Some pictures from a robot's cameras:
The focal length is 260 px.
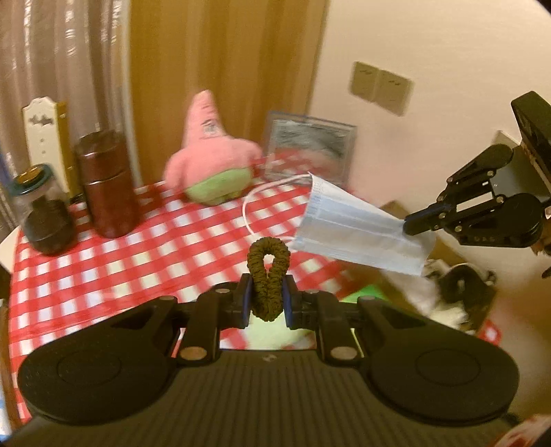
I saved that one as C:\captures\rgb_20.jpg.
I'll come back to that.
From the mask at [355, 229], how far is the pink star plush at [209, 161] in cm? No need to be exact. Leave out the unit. 34
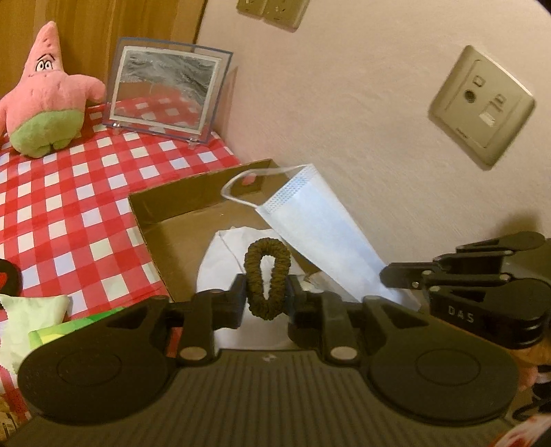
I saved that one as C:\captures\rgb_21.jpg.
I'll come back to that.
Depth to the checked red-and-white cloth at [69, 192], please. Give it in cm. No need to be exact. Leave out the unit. 29
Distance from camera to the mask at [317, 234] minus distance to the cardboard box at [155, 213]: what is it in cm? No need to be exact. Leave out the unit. -9
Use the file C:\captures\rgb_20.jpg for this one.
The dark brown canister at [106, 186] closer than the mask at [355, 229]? No.
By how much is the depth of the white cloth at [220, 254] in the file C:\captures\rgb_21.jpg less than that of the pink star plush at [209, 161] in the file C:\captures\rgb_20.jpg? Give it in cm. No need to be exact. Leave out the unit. 22
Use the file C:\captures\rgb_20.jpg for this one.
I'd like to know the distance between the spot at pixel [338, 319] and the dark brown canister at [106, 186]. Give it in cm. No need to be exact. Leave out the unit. 44
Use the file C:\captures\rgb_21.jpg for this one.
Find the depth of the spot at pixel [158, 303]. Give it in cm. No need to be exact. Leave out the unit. 9
